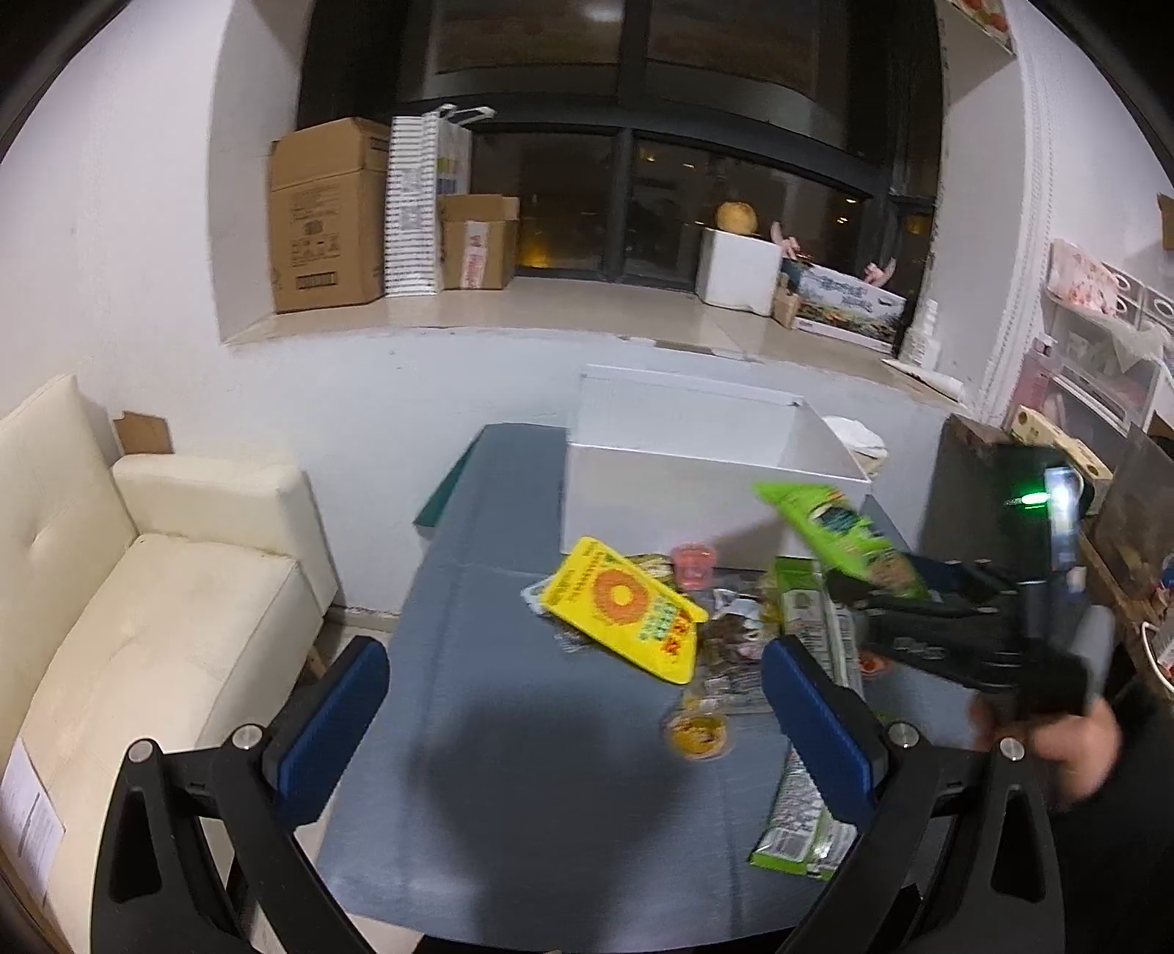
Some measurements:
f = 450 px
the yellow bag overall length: 127 millimeters
